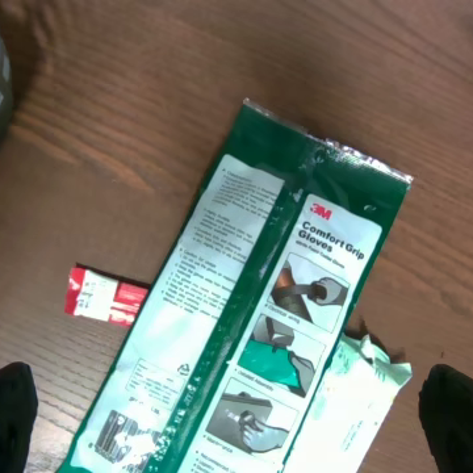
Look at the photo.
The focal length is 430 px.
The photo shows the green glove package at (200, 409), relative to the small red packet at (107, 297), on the right.
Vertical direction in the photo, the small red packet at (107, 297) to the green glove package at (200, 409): down.
